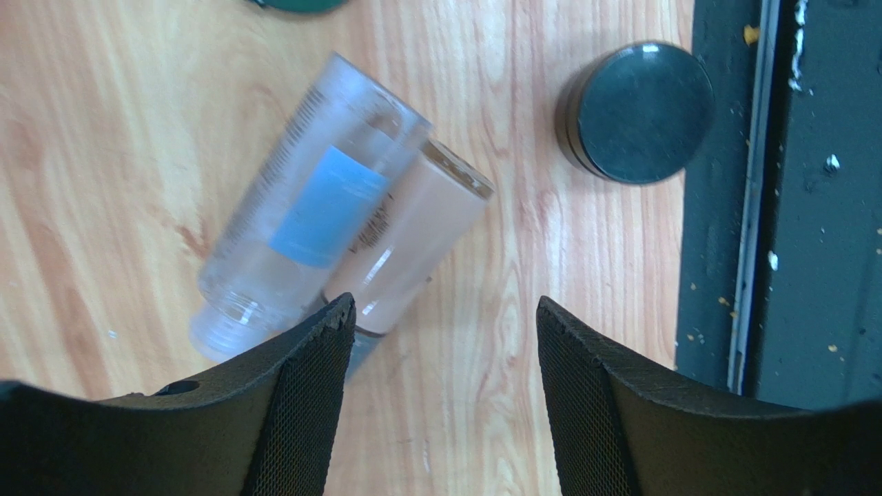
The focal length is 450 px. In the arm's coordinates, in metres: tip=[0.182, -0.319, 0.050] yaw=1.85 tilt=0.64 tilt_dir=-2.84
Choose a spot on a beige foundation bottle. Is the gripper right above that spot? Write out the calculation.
Beige foundation bottle: pixel (415, 242)
Spot straight below the gripper: (447, 273)
Offset right in the picture ≈ -0.011 m
Offset up in the picture ≈ 0.020 m
Picture right, in the arm's axes = (cos(yaw), sin(yaw)) = (cos(1.85), sin(1.85)) = (-0.276, 0.961)
Picture up, in the arm's axes = (-sin(yaw), cos(yaw)) = (-0.961, -0.276)
Move = offset right × picture right + offset up × picture up = -0.011 × (-0.276, 0.961) + 0.020 × (-0.961, -0.276) = (-0.016, -0.016) m
New position = tip + move = (0.182, -0.319) + (-0.016, -0.016) = (0.166, -0.335) m
Distance to move = √((-0.016)² + (-0.016)²) = 0.023 m
Lined up (within 0.02 m)? 0.023 ≥ 0.02, so no
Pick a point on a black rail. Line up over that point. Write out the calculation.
Black rail: pixel (766, 208)
Spot straight below the gripper: (447, 273)
Offset right in the picture ≈ 0.135 m
Offset up in the picture ≈ 0.028 m
Picture right, in the arm's axes = (cos(yaw), sin(yaw)) = (cos(1.85), sin(1.85)) = (-0.276, 0.961)
Picture up, in the arm's axes = (-sin(yaw), cos(yaw)) = (-0.961, -0.276)
Move = offset right × picture right + offset up × picture up = 0.135 × (-0.276, 0.961) + 0.028 × (-0.961, -0.276) = (-0.064, 0.122) m
New position = tip + move = (0.182, -0.319) + (-0.064, 0.122) = (0.118, -0.197) m
Distance to move = √((-0.064)² + 0.122²) = 0.138 m
Already lined up (within 0.02 m)? 0.138 ≥ 0.02, so no
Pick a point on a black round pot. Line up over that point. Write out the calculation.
Black round pot: pixel (637, 111)
Spot straight below the gripper: (447, 273)
Offset right in the picture ≈ 0.061 m
Offset up in the picture ≈ 0.065 m
Picture right, in the arm's axes = (cos(yaw), sin(yaw)) = (cos(1.85), sin(1.85)) = (-0.276, 0.961)
Picture up, in the arm's axes = (-sin(yaw), cos(yaw)) = (-0.961, -0.276)
Move = offset right × picture right + offset up × picture up = 0.061 × (-0.276, 0.961) + 0.065 × (-0.961, -0.276) = (-0.079, 0.041) m
New position = tip + move = (0.182, -0.319) + (-0.079, 0.041) = (0.103, -0.278) m
Distance to move = √((-0.079)² + 0.041²) = 0.089 m
Already lined up (within 0.02 m)? 0.089 ≥ 0.02, so no
